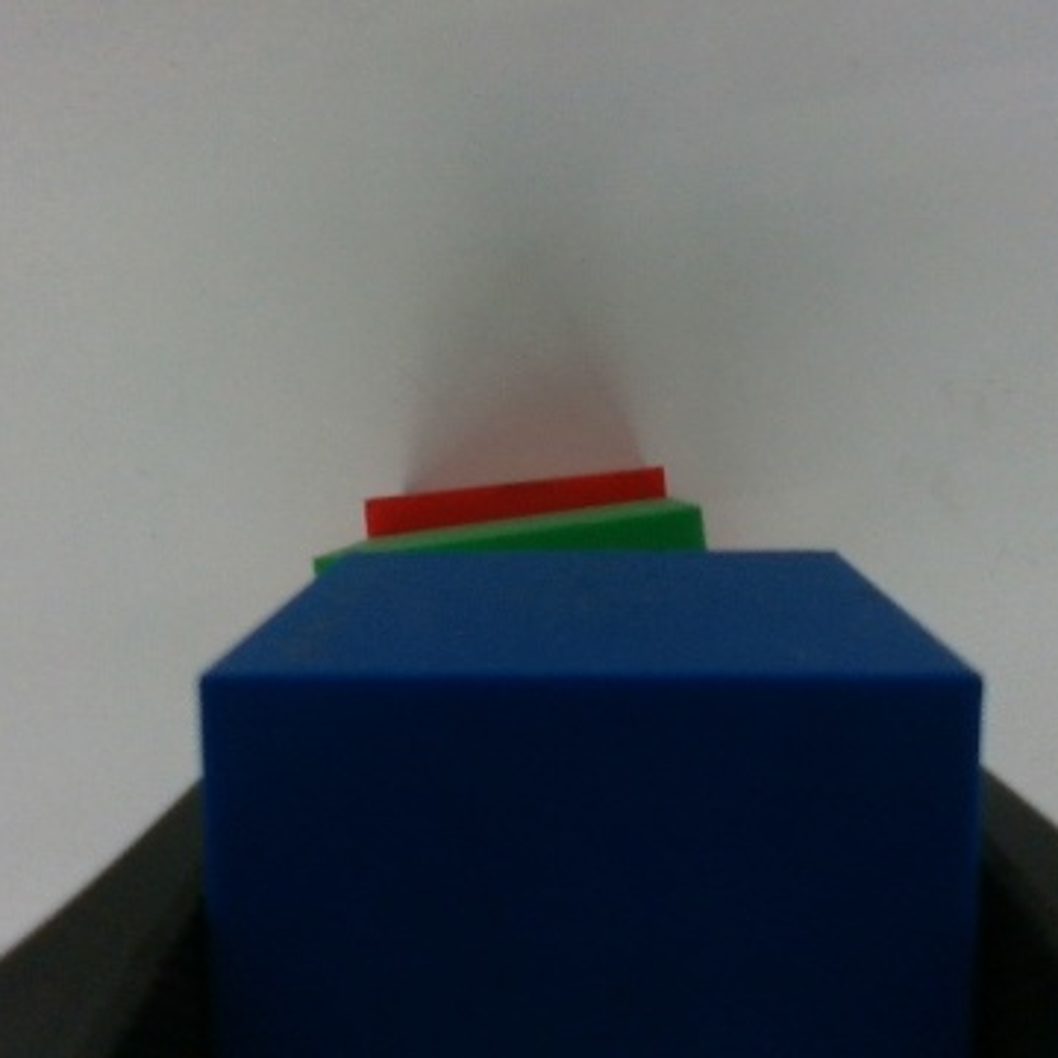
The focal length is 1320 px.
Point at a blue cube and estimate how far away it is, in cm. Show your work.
Pixel: (589, 789)
Opposite edges: (204, 805), (977, 805)
Size in pixels = 977 - 204 = 773 px
Physical size ≈ 5.7 cm
Distance from the camera = focal length × physical size / size in pixels = 1320 × 5.7 / 773 = 9.7 cm
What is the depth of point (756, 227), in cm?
26.0
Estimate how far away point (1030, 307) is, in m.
0.262
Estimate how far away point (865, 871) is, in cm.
9.8
